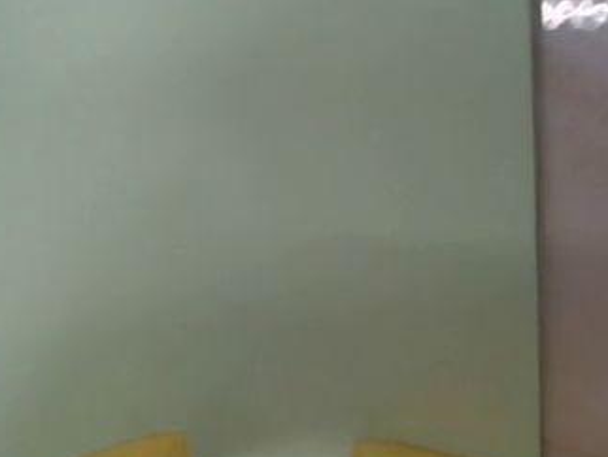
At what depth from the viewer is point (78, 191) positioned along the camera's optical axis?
0.100 meters

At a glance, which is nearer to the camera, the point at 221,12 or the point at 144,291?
the point at 221,12

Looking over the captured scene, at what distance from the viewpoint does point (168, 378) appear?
0.104m

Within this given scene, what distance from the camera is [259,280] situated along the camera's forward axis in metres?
0.090

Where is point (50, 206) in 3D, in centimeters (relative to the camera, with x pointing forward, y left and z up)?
(10.4, 3.6, 0.3)

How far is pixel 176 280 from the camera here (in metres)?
0.097

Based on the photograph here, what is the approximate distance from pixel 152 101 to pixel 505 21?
4.3 centimetres

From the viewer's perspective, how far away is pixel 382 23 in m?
0.071

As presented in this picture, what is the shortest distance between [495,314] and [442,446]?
18mm

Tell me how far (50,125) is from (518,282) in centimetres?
6.4

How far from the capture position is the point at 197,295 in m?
0.096

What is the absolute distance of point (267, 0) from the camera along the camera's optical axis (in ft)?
0.249

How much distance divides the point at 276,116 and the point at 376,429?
0.038 metres

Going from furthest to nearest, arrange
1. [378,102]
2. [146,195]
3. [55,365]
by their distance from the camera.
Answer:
[55,365]
[146,195]
[378,102]

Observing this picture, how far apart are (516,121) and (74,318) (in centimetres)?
7.2

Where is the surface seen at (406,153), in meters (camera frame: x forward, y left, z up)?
(0.074, -0.010, 0.007)

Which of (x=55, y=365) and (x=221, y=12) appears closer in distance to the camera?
(x=221, y=12)

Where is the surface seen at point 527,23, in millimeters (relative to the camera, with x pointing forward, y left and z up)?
(64, -19, 18)

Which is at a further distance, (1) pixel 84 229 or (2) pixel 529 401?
(1) pixel 84 229

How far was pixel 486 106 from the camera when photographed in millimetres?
69

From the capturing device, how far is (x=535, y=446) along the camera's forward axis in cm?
7.9

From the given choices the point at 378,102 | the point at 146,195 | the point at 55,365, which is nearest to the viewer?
the point at 378,102
